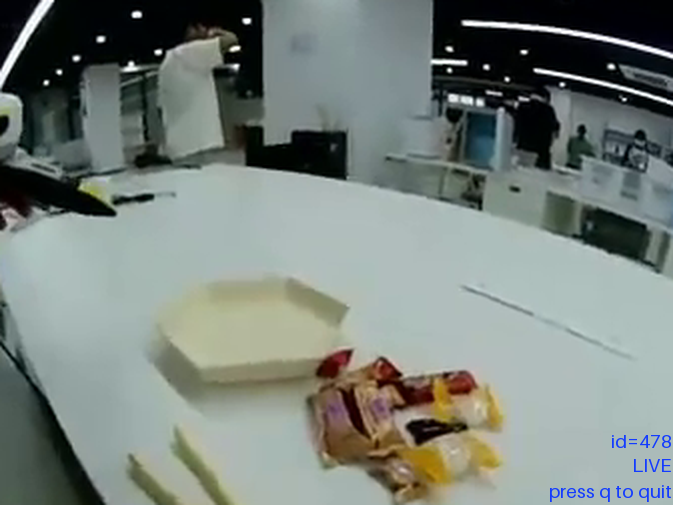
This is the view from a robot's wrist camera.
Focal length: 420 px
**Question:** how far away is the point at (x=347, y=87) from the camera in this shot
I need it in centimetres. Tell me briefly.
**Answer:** It's roughly 301.9cm from the lens.

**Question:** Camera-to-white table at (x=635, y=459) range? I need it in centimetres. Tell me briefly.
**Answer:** About 29.6cm.

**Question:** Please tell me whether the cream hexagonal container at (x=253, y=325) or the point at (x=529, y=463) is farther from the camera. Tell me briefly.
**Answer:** The cream hexagonal container at (x=253, y=325) is further away.

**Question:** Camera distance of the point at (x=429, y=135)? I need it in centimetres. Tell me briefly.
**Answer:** Looks like 279.8cm.

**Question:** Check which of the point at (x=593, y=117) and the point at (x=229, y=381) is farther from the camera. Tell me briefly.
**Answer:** That would be the point at (x=593, y=117).

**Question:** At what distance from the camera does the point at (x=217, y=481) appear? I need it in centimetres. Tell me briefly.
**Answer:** It's roughly 26.4cm from the lens.

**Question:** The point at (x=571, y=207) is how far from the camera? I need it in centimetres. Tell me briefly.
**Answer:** The camera is 272.3cm from the point at (x=571, y=207).

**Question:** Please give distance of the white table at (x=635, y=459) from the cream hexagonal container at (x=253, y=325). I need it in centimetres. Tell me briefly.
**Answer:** roughly 45.0cm

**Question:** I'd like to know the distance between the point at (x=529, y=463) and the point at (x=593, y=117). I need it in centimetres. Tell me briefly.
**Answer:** That's roughly 712.8cm.

